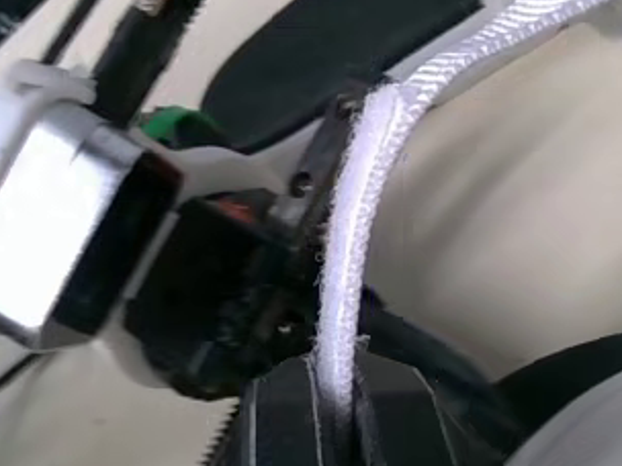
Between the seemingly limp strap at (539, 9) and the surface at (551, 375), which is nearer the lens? The seemingly limp strap at (539, 9).
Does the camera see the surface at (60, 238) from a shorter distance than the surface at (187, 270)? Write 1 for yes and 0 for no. 1
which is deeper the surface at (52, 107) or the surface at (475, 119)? The surface at (475, 119).
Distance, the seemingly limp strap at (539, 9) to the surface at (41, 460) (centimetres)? 26.6 cm.
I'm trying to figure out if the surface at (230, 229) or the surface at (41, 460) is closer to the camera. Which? The surface at (230, 229).
